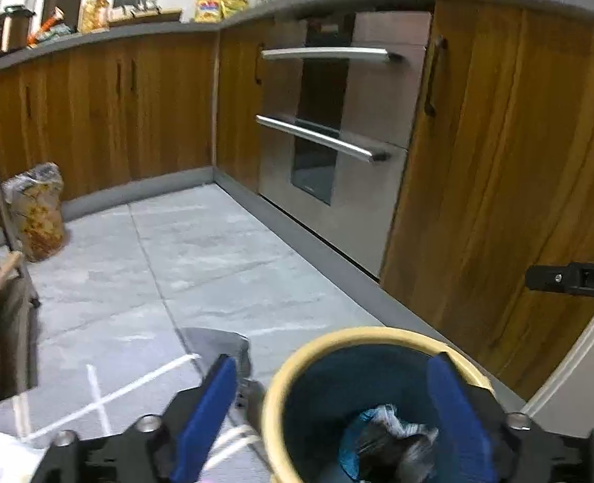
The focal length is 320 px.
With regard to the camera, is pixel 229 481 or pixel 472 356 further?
pixel 472 356

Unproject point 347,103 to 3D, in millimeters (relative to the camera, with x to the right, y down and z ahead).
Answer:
(107, -320, 680)

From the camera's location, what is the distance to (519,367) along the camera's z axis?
44.2cm

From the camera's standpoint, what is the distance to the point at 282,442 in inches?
9.81

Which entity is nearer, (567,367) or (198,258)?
(567,367)

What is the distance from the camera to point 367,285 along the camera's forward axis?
0.775 meters

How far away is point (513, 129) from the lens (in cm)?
38.7

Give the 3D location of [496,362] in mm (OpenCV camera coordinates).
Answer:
(373, 220, 483)

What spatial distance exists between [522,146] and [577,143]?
0.093 metres

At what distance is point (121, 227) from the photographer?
3.744 ft

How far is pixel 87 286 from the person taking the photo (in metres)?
0.817

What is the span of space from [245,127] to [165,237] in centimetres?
49.1

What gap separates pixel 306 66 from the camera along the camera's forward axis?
2.513ft

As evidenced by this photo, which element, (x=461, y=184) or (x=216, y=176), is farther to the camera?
(x=216, y=176)

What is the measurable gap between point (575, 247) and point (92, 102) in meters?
1.540

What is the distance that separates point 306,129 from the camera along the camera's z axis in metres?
0.829

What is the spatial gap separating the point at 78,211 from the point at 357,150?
1235mm

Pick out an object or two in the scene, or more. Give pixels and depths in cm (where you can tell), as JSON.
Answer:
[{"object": "steel oven", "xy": [335, 115], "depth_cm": 72.2}, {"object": "black bag", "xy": [387, 458]}, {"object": "white bag", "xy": [3, 479]}]
